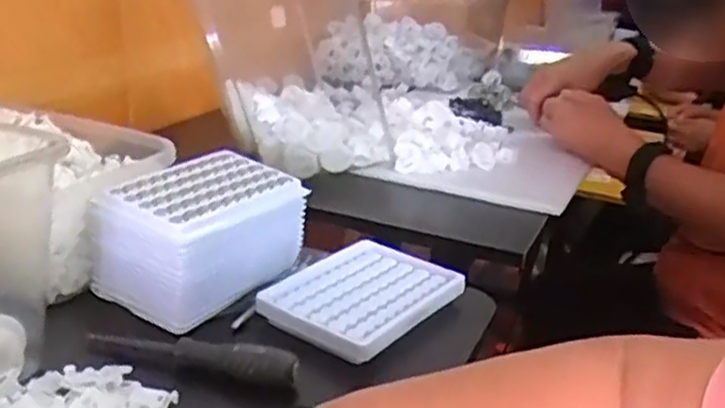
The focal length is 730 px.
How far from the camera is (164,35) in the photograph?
891mm

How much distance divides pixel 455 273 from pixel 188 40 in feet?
1.719

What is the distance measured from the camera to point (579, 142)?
2.952ft

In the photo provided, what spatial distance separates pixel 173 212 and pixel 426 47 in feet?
2.343

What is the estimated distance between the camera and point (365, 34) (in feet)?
3.682

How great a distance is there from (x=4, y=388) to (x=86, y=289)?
12.9 cm

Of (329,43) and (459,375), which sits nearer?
(459,375)

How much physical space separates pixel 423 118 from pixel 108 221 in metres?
0.427

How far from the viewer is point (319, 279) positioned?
54.6 cm

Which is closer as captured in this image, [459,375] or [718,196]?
[459,375]

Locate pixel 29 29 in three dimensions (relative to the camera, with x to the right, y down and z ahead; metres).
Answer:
(-0.330, -0.173, 0.728)

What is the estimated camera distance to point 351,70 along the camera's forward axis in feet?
3.847

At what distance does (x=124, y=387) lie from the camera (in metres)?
0.430

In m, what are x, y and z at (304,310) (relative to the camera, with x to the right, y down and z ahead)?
(-0.040, 0.074, 0.510)

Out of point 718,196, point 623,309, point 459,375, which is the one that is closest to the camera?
point 459,375

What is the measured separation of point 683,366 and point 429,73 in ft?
2.748

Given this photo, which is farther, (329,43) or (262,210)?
(329,43)

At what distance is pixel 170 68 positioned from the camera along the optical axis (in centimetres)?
92.0

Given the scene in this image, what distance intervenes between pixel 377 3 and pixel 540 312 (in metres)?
0.621

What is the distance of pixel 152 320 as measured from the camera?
50.6cm

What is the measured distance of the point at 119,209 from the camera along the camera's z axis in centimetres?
49.2

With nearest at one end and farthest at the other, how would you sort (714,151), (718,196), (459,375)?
(459,375) → (718,196) → (714,151)

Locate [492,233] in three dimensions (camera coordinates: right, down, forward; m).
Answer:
(0.134, 0.031, 0.757)
